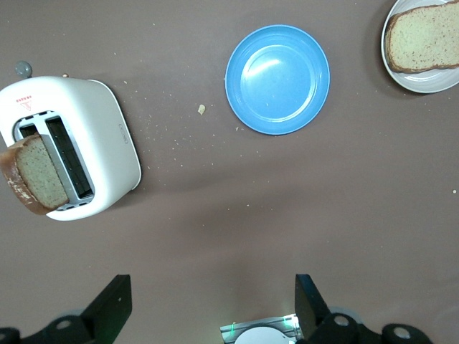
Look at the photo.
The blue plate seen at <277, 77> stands 1.8 centimetres high.
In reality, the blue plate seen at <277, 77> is 19.9 centimetres wide.
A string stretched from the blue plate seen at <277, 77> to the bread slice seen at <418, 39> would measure 26.6 centimetres.
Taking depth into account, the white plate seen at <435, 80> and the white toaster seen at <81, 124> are 64.6 centimetres apart.
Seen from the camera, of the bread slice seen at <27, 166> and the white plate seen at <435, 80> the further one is the white plate.
